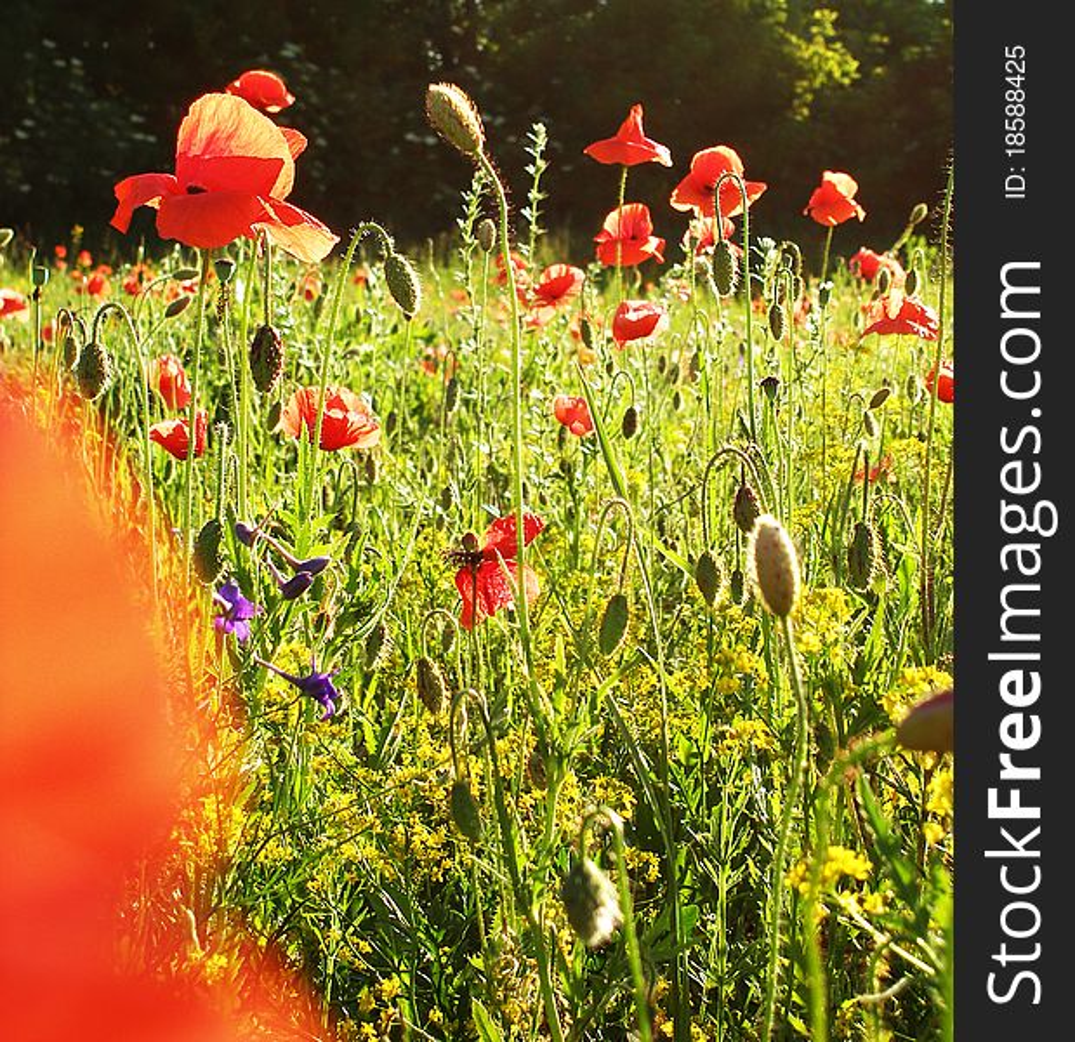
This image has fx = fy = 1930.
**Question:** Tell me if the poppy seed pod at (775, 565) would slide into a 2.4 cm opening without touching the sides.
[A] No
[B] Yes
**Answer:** [B] Yes

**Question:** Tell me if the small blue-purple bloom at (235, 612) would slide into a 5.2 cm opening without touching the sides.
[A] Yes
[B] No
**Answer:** [A] Yes

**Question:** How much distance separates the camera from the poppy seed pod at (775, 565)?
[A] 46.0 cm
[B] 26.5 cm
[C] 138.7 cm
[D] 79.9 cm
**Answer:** [A] 46.0 cm

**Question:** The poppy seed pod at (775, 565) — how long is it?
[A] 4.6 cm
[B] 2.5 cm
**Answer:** [B] 2.5 cm

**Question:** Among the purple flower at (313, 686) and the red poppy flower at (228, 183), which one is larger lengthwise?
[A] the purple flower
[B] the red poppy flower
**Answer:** [B] the red poppy flower

